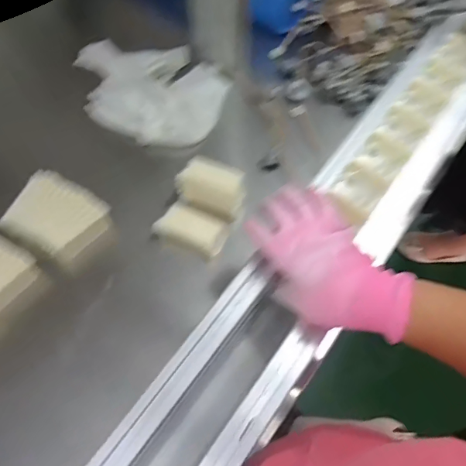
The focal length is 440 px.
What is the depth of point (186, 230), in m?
0.576
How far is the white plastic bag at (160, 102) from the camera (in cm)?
69.1
